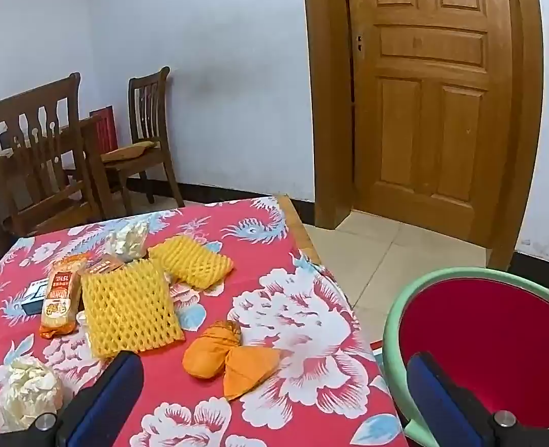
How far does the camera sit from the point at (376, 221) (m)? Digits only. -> 1.61
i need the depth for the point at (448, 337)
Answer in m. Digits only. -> 0.36
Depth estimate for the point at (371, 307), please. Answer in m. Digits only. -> 1.05
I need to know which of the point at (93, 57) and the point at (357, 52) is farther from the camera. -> point at (93, 57)
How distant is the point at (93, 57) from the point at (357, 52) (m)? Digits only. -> 2.20
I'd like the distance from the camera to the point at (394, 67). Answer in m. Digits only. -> 1.30
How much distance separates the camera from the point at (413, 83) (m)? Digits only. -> 1.27
